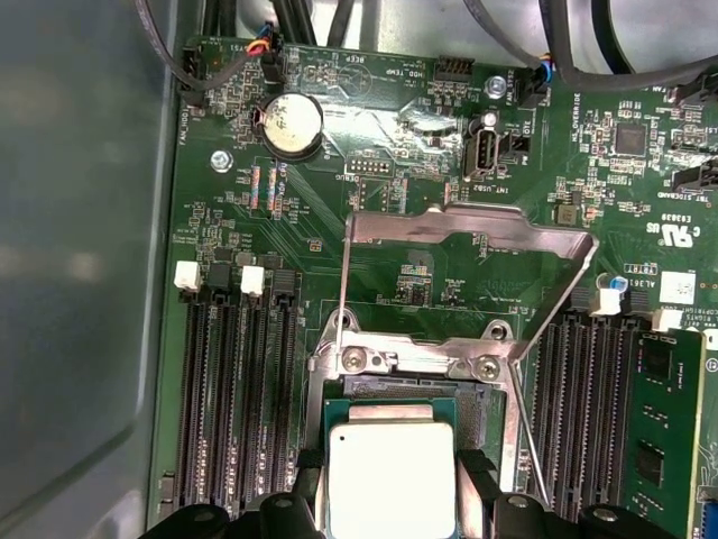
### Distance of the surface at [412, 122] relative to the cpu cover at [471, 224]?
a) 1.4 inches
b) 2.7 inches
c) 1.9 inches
b)

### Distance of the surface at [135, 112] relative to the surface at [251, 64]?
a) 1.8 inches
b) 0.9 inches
a)

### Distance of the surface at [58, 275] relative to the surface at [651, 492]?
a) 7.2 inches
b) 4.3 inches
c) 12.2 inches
a)

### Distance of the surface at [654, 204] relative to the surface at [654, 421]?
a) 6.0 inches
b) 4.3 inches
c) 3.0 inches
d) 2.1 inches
c)

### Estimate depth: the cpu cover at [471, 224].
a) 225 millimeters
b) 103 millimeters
b)

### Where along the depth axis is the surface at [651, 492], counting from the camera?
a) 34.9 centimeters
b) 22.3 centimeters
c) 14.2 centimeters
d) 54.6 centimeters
c)

